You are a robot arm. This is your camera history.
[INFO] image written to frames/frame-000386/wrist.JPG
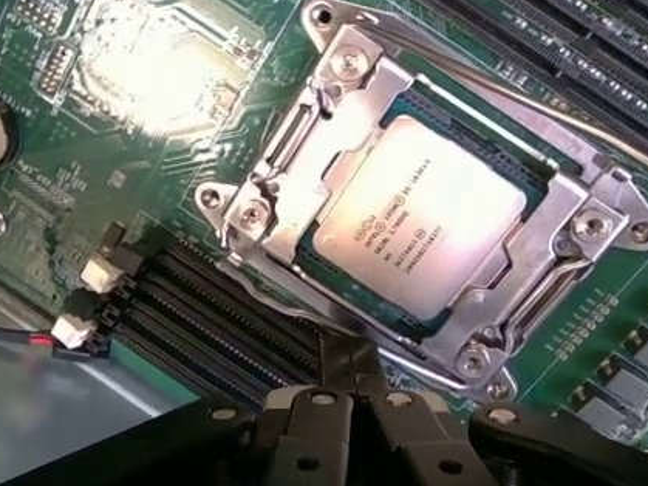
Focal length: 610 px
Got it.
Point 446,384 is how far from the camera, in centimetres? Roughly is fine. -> 17
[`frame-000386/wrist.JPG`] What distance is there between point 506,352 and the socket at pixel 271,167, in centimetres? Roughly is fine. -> 8
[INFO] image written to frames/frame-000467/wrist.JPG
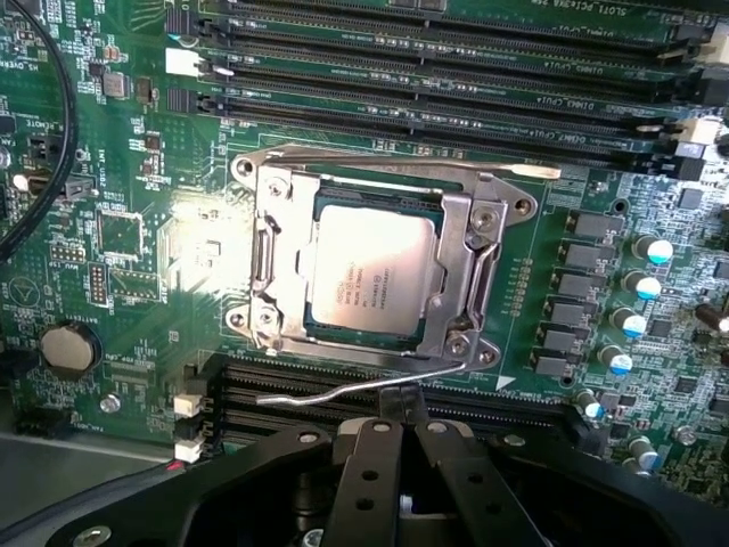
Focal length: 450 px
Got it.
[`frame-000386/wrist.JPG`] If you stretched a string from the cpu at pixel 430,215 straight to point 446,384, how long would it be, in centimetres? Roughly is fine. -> 5
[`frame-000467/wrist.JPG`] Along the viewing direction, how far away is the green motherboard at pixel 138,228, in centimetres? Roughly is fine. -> 16
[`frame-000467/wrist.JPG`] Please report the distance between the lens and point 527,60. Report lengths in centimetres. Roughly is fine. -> 13
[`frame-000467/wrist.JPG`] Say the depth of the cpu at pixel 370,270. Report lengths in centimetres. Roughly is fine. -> 15
